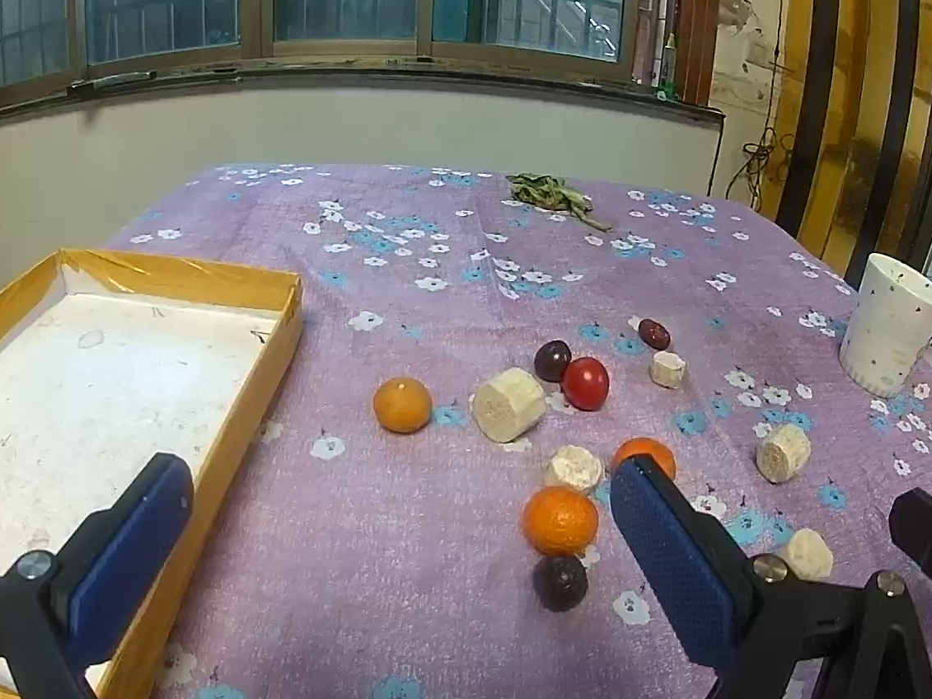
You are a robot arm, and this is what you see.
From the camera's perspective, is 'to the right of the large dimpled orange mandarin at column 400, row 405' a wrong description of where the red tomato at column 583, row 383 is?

No

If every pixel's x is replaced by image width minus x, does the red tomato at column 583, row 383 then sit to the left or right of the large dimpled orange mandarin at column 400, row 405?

Left

